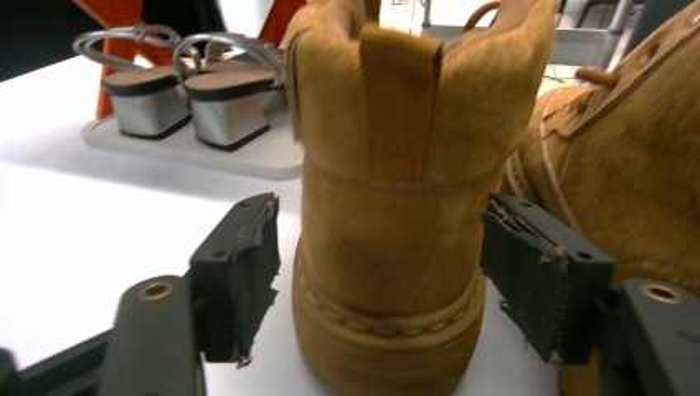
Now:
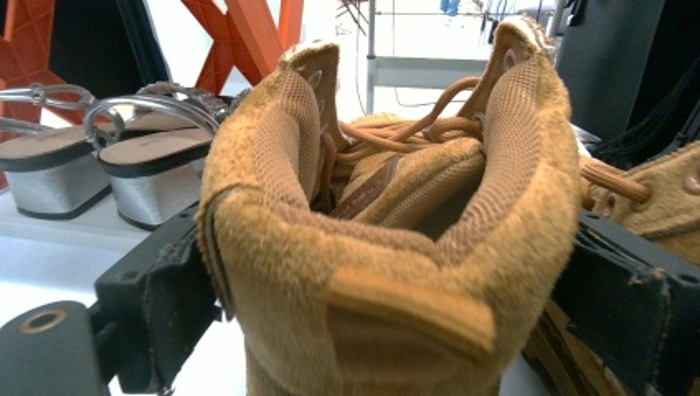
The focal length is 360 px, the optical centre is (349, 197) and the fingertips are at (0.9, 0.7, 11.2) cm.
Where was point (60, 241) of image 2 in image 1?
[151, 156]
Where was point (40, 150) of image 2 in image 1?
[139, 80]
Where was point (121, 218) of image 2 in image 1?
[198, 141]
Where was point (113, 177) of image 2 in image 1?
[194, 102]
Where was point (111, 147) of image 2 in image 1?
[192, 79]
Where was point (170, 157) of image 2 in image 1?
[240, 87]
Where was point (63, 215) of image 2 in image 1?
[154, 136]
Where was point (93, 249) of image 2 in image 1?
[175, 163]
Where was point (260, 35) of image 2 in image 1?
out of view
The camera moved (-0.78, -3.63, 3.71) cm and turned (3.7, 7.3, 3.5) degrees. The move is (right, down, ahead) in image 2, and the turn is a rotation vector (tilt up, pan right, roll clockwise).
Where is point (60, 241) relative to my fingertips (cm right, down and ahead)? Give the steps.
In image 1: (151, 156)
Lens distortion: small
Without the rotation = (151, 156) rotated by (-3.7, -7.3, -3.5) degrees = (86, 192)
Shift in y = 192 - 241 = -49 px
Pixels from centre = 192 - 197 = -5 px
Depth = (focal length · move down - pixels from centre · move ahead) / shift = (360 · (-3.63) - (-5) · 3.71) / (-49) = (-1306.8 - (-18.55)) / (-49) = -1288.25 / (-49) = 26.3 cm
Right of the camera ≈ -21.4 cm
Down from the camera ≈ 3.3 cm
From the fingertips = (right, down, depth) - fingertips = (-21.4, 3.3, 26.3) - (0.9, 0.7, 11.2) = (-22.3, 2.6, 15.1) cm
Would the fingertips close on that exact spot? no
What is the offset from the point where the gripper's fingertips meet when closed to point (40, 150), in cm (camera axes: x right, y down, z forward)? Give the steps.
In image 1: (139, 80)
Lens distortion: small
Without the rotation = (139, 80) rotated by (-3.7, -7.3, -3.5) degrees = (70, 111)
Shift in y = 111 - 150 = -39 px
Pixels from centre = 111 - 197 = -86 px
Depth = (focal length · move down - pixels from centre · move ahead) / shift = (360 · (-3.63) - (-86) · 3.71) / (-39) = (-1306.8 - (-319.06)) / (-39) = -987.74 / (-39) = 25.3 cm
Right of the camera ≈ -21.9 cm
Down from the camera ≈ -3.3 cm
From the fingertips = (right, down, depth) - fingertips = (-21.9, -3.3, 25.3) - (0.9, 0.7, 11.2) = (-22.8, -4.0, 14.1) cm
Would the fingertips close on that exact spot? no
